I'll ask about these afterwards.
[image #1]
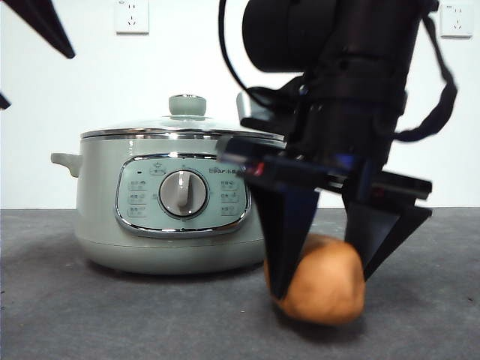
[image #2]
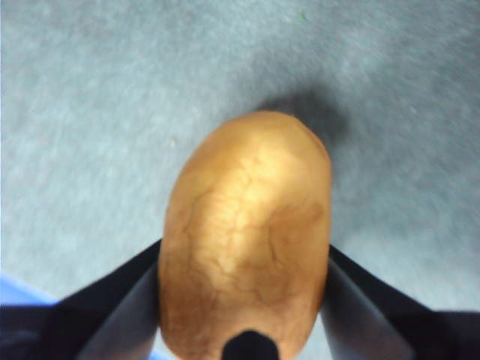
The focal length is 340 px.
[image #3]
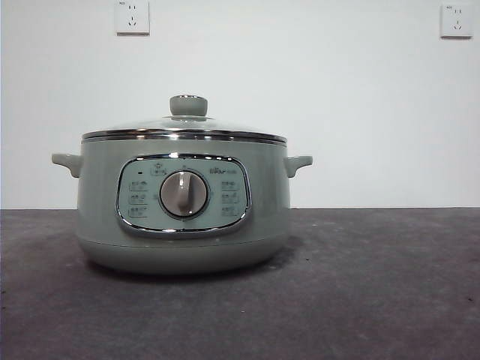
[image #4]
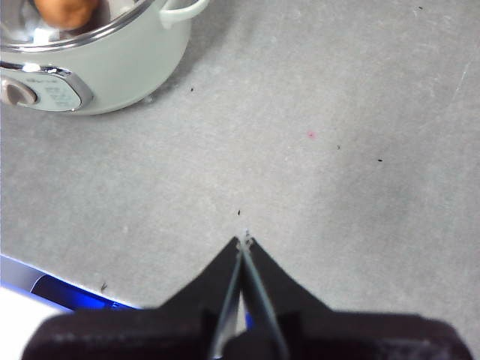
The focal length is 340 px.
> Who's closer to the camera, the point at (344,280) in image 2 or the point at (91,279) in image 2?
The point at (344,280) in image 2.
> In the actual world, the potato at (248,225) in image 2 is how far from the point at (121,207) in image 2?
9.7 cm.
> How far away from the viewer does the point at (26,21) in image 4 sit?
33.2 cm.
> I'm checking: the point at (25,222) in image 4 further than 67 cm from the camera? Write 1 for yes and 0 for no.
0
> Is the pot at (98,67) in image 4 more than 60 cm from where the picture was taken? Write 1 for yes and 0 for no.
0
